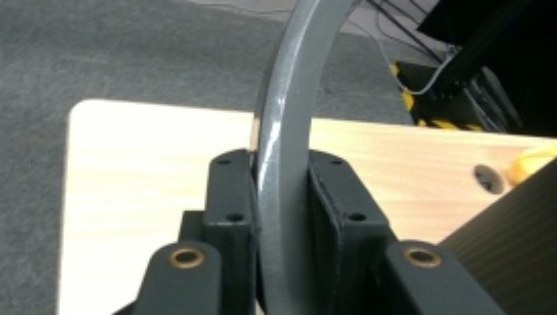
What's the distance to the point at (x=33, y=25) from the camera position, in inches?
50.8 in from the camera.
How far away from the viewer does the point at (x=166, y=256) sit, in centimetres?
6.9 cm.
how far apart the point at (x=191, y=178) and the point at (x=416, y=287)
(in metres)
The distance is about 0.407 m.
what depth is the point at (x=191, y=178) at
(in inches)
That's 18.0 in.
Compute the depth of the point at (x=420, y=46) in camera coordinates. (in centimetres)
The depth is 207.7 cm.
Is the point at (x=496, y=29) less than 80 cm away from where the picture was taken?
Nope.
